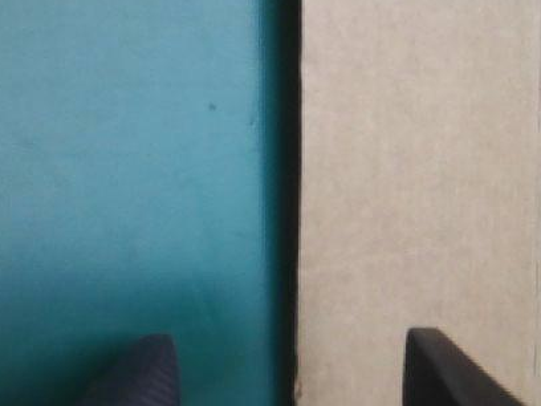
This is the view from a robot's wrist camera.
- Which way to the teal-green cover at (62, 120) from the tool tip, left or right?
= left
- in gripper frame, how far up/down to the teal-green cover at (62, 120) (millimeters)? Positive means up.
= 47
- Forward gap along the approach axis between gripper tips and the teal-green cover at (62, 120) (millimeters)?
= 6
